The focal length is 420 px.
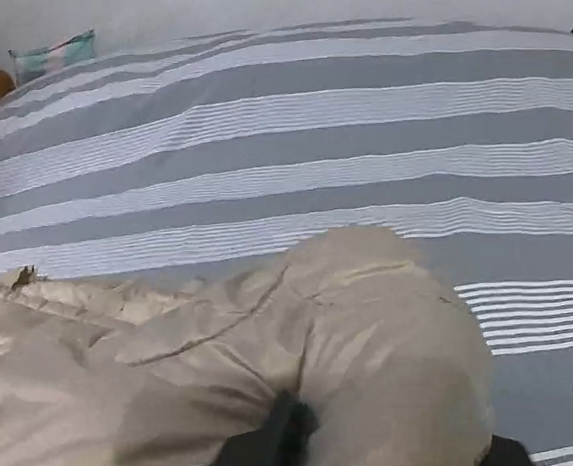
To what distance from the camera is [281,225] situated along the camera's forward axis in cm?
51.3

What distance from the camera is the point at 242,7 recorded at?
4.063ft

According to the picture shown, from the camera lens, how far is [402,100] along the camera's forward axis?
69.9 cm

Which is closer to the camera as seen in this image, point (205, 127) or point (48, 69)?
point (205, 127)

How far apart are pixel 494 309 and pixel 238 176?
449mm

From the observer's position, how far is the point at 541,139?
1.882 ft

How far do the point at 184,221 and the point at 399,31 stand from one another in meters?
0.633

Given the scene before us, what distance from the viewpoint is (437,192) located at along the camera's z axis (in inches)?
20.52

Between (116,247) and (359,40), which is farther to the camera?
(359,40)

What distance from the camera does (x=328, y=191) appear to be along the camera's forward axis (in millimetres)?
572

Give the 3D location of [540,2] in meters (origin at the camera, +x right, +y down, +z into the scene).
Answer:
(0.789, -0.833, 1.061)

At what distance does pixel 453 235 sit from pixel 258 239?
22.3 cm

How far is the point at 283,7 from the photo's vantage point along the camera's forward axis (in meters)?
1.224

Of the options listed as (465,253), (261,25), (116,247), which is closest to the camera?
(465,253)

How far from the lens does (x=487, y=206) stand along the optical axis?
47.9cm

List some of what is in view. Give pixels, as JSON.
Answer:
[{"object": "jacket", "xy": [35, 376]}]

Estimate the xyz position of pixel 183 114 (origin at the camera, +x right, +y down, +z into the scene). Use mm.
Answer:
(-208, -235, 783)

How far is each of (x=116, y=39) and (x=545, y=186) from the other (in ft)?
4.734
